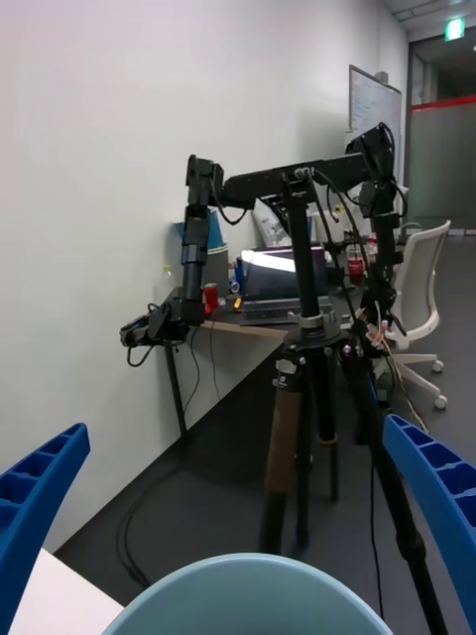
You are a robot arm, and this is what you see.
Q: What's the camera's distance to the black tripod seen at column 297, row 397, in meters?
A: 0.67 m
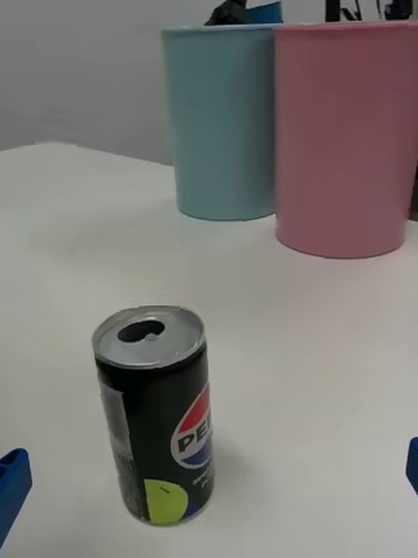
Q: What's the camera's distance to the pink bin seen at column 346, row 135, in meters?
A: 0.49 m
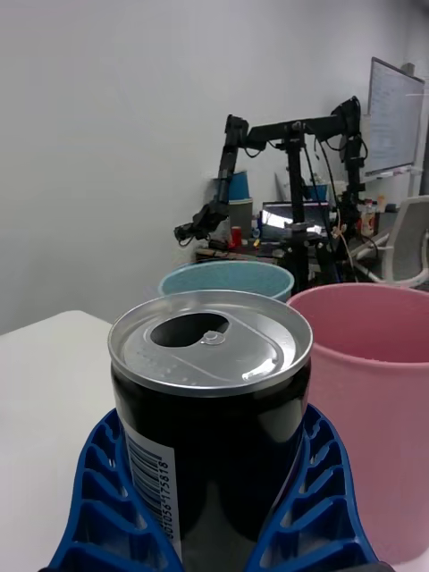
Q: What's the camera's distance to the light blue bin seen at column 228, row 278, in meters?
A: 0.50 m
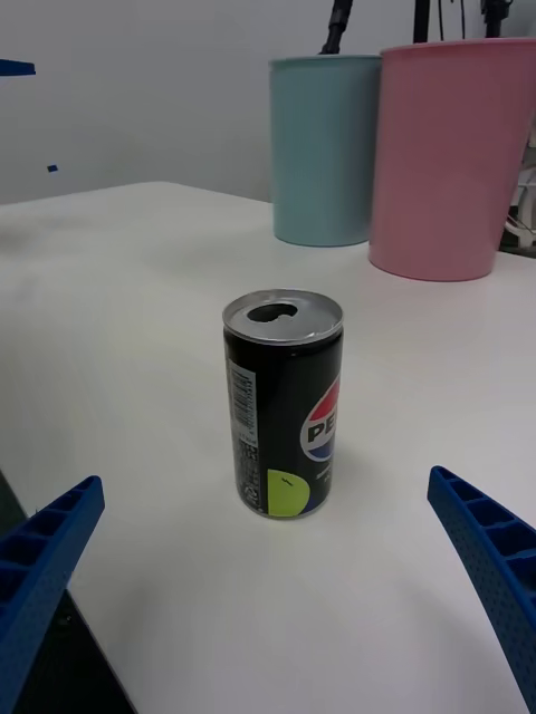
Q: What's the camera's distance to pixel column 145, row 498, in meters?
A: 0.24 m
